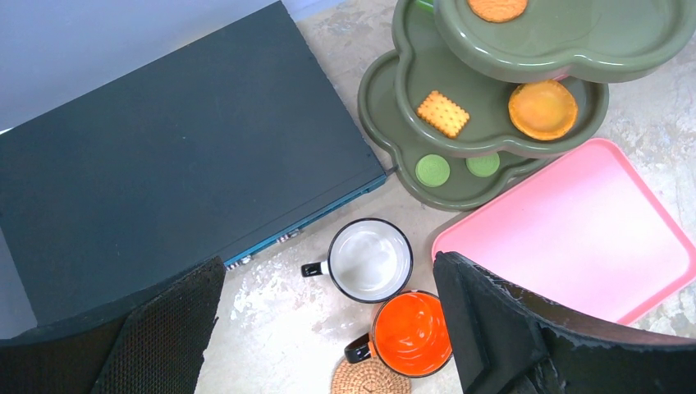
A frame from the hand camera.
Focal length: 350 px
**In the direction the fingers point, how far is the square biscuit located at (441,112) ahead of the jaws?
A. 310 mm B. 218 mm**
B

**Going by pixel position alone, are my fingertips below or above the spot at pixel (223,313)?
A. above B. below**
A

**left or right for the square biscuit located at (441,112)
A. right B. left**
A

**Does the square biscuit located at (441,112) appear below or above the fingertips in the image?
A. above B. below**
A

